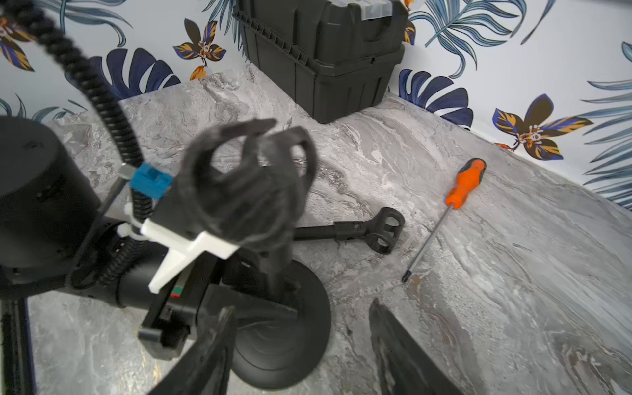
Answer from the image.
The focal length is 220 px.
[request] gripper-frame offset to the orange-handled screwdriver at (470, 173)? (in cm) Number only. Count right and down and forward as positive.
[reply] 25.7, 4.1, 26.5
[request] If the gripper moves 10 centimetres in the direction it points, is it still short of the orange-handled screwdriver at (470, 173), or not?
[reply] Yes
